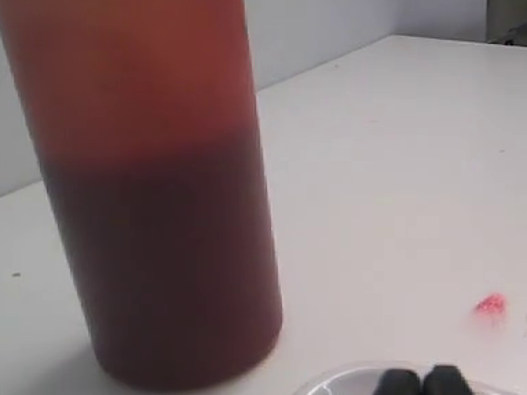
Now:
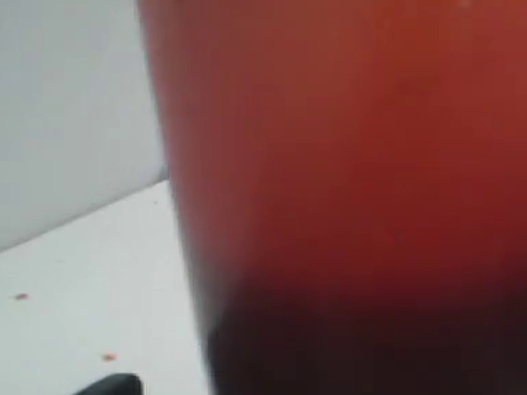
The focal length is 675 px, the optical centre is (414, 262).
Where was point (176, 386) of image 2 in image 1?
[58, 287]
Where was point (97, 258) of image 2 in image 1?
[3, 222]
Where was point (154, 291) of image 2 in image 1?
[45, 239]
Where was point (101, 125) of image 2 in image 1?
[3, 130]
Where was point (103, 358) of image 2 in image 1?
[9, 276]
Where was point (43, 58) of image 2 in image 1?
out of view
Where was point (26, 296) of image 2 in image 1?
out of view
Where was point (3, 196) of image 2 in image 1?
out of view
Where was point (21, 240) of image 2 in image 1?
out of view
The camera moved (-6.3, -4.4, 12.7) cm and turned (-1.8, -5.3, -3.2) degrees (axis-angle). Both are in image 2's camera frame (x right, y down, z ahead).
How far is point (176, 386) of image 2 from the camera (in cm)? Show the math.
Match in image 1: (58, 287)
Lens distortion: small
With the camera's turn undone = (58, 287) rotated by (1.8, 5.3, 3.2) degrees = (134, 248)
Disparity in y = 248 − 386 = -138 px
Pixels from centre = 248 − 262 = -14 px
Depth = (focal length × move down − pixels from centre × move ahead) / disparity = (675 × (-4.4) − (-14) × 12.7) / (-138) = (-2970 − (-177.8)) / (-138) = -2792.2 / (-138) = 20.2 cm
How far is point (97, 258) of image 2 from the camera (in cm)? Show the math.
Match in image 1: (3, 222)
Lens distortion: too large to triangulate
Estimated depth ≈ 26.6 cm
